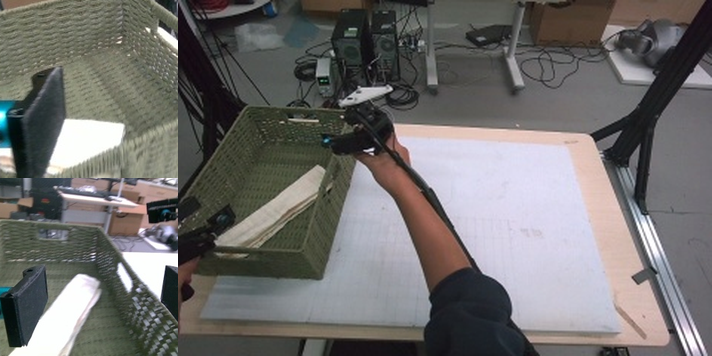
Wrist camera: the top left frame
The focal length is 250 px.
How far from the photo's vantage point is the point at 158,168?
8.84 inches

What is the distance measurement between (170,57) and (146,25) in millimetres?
63

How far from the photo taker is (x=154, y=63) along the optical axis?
0.38 m

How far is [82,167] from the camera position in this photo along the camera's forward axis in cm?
17.5

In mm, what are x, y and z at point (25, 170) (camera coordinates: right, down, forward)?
(-15, 20, 65)

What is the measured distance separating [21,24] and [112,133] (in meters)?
0.20

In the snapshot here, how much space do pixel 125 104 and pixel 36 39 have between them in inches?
6.48

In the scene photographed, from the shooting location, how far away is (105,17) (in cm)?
40.4

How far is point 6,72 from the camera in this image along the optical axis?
397 millimetres

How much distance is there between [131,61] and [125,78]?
0.04 meters

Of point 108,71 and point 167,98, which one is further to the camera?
point 108,71

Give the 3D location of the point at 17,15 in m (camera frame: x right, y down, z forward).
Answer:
(-0.096, -0.101, 0.344)

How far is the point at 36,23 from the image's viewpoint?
1.188 feet

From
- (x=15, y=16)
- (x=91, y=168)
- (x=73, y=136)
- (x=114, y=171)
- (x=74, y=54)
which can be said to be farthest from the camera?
(x=74, y=54)

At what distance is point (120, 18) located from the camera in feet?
1.36

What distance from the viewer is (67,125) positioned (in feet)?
1.02

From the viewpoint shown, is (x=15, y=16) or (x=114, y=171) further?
(x=15, y=16)

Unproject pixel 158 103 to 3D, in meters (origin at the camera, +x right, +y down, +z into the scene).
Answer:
(0.100, 0.021, 0.353)

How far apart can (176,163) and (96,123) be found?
0.11 m

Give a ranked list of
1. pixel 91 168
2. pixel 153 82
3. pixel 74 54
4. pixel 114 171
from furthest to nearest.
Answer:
1. pixel 74 54
2. pixel 153 82
3. pixel 114 171
4. pixel 91 168

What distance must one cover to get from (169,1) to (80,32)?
100.7cm

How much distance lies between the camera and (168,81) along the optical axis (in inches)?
14.23

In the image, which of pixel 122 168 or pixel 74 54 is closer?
pixel 122 168
